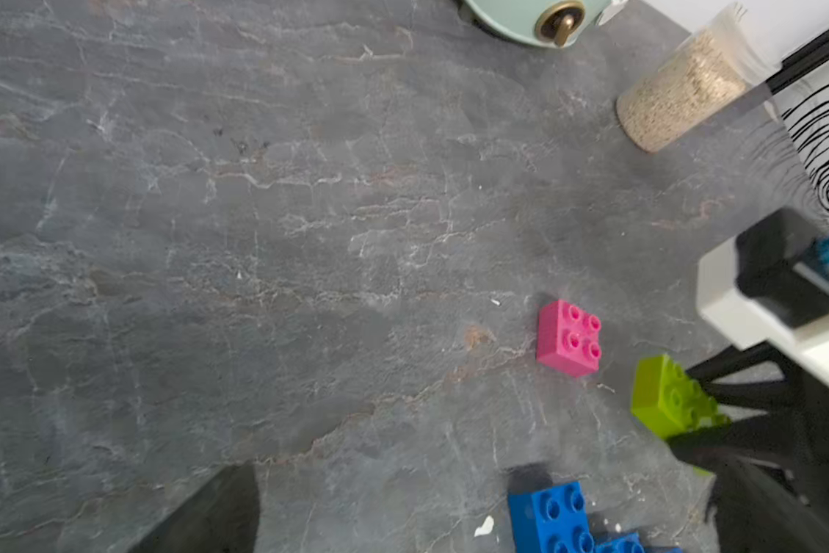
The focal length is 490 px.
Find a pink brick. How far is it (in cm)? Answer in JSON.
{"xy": [568, 331], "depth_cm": 28.1}
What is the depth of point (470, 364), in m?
0.260
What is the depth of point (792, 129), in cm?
81.9
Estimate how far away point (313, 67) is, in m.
0.281
